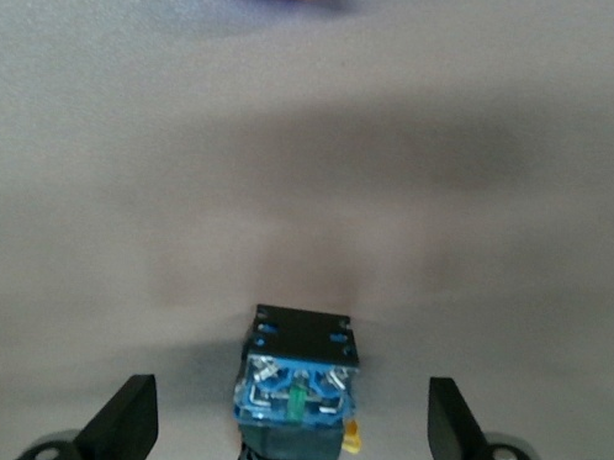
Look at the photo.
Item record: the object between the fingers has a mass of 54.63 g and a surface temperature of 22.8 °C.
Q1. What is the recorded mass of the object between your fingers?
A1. 54.63 g

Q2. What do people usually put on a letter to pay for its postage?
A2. A stamp

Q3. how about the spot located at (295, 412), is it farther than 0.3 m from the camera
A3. No

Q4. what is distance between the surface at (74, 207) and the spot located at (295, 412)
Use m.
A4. 0.092 m

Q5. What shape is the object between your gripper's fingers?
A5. It is roughly a rectangular block.

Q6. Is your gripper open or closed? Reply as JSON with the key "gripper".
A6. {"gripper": "open"}

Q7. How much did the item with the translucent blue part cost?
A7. Can't tell from the photo.

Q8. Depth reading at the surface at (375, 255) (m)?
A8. 0.156 m

